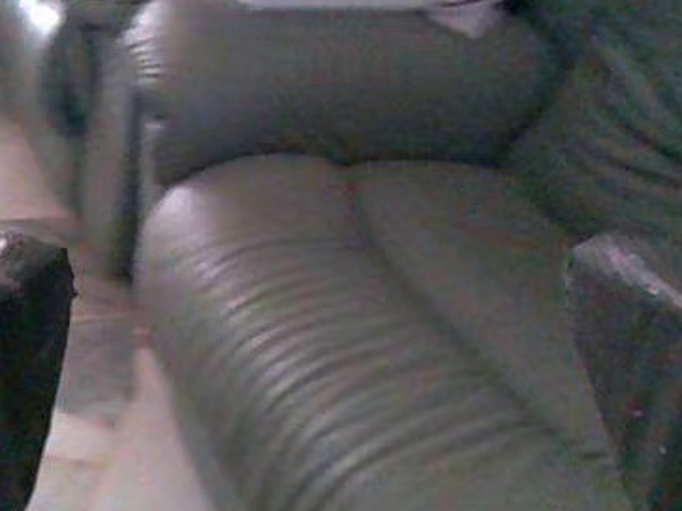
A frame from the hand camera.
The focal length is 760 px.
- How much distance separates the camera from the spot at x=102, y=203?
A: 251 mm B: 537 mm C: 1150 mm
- C
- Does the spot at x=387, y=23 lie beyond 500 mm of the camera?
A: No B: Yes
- B
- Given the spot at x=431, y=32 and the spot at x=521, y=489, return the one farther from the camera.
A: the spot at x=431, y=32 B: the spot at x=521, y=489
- A
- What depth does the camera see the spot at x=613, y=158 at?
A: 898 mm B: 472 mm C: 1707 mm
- A
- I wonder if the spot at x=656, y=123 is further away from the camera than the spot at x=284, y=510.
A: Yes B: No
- A
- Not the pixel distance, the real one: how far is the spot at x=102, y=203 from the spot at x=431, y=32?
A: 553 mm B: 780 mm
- A
